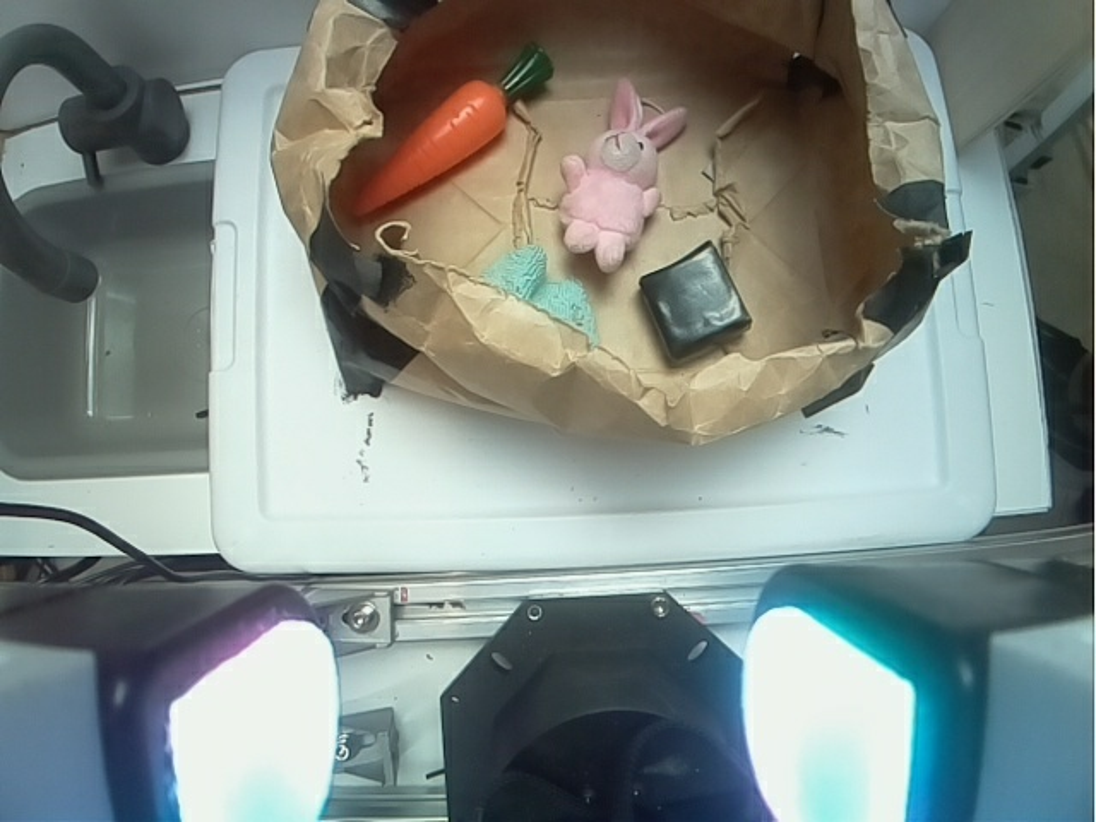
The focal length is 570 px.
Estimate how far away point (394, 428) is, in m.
0.293
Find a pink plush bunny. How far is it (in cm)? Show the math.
Pixel: (610, 197)
Endpoints: (586, 157), (660, 200)
Apparent size = sqrt((660 - 586)^2 + (200 - 157)^2) = 86 px
Actual size ≈ 4.3 cm
Distance = focal length * actual size / apparent size = 570 * 4.3 / 86 = 28.5 cm
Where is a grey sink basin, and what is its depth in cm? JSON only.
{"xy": [105, 386], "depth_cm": 31.4}
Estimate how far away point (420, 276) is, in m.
0.181
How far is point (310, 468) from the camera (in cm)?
29.3
